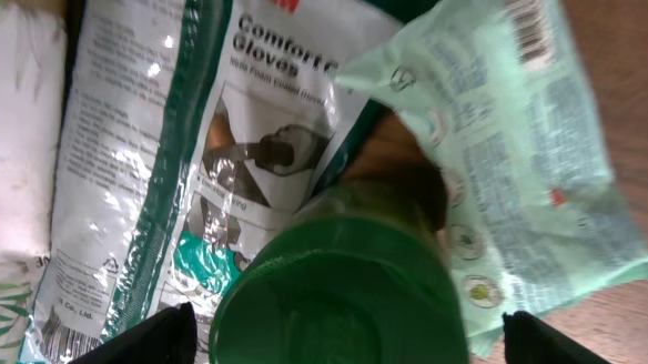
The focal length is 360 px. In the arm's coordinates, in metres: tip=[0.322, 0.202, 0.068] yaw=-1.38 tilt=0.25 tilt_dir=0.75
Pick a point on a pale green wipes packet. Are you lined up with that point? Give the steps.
Pale green wipes packet: pixel (476, 73)
Going straight down, the gripper lands at: (341, 330)
Offset right in the image ≈ 0.036 m
Offset up in the image ≈ 0.067 m
Image right, in the arm's axes = (cos(yaw), sin(yaw)) = (cos(-1.38), sin(-1.38)) = (0.190, -0.982)
Image up, in the arm's axes = (-sin(yaw), cos(yaw)) = (0.982, 0.190)
Move = offset right * image right + offset up * image up = 0.036 * (0.190, -0.982) + 0.067 * (0.982, 0.190) = (0.073, -0.023) m
New position = tip + move = (0.322, 0.202) + (0.073, -0.023) = (0.395, 0.179) m
Distance to move = sqrt(0.073^2 + (-0.023)^2) = 0.077 m
Lined up (within 0.02 m)? 0.077 >= 0.02, so no
